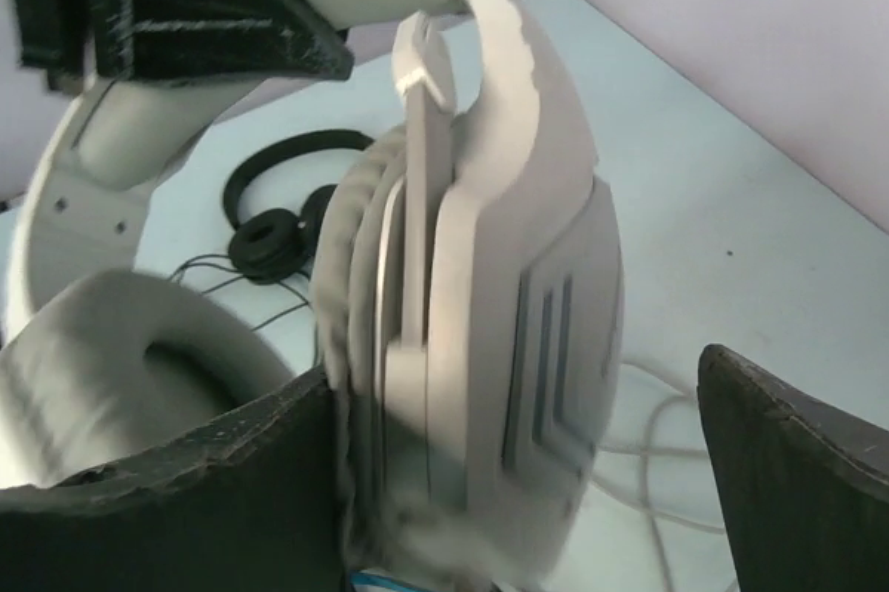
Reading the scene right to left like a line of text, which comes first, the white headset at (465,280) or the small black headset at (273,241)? the white headset
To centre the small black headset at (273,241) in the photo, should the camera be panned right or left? left
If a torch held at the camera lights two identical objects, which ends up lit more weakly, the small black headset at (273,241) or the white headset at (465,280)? the small black headset
